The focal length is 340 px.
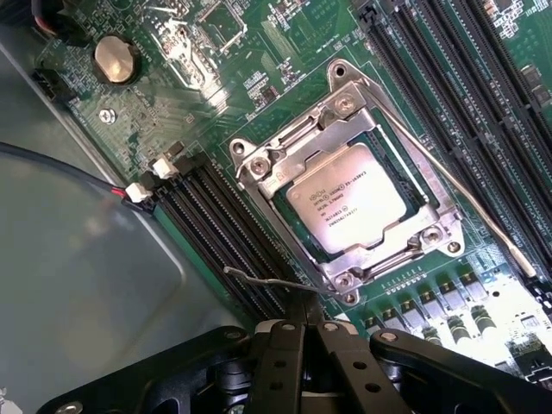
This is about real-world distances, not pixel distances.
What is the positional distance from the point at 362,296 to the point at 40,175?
0.161m

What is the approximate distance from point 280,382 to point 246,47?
13.2cm

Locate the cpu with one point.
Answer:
[354,200]

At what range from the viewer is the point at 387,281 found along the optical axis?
0.170 metres

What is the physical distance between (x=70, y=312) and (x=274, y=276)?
0.095 metres

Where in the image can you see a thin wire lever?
(253, 280)

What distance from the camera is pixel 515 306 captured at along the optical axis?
16.1 centimetres

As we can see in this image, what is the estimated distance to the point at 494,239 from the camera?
0.151 meters

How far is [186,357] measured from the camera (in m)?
0.091

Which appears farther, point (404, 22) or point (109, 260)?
point (109, 260)

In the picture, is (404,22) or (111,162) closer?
(404,22)

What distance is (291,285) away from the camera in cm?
18.1

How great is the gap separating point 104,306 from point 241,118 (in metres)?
0.100

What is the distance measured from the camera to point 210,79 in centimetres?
15.5

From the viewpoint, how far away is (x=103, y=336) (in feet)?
0.426

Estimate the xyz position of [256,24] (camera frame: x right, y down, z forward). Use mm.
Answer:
(-8, -79, 143)

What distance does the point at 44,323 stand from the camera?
11.5 cm

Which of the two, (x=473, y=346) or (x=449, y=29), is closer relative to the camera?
(x=449, y=29)

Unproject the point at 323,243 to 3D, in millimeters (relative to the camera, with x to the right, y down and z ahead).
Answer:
(23, 16, 162)
